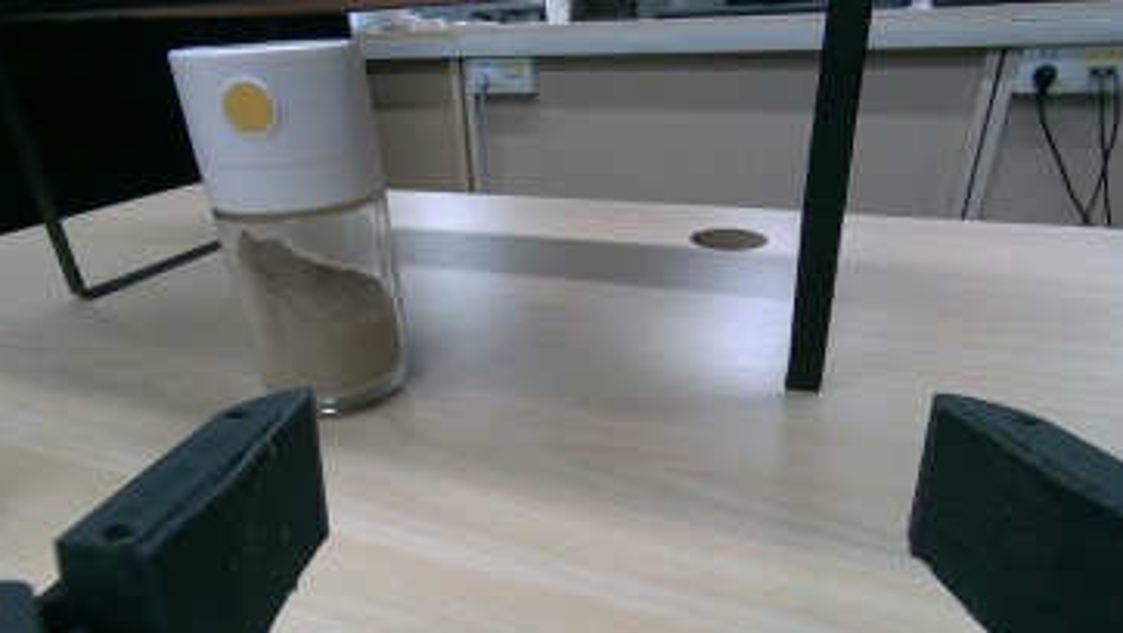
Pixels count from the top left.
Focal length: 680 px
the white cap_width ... 76mm
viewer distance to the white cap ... 266mm
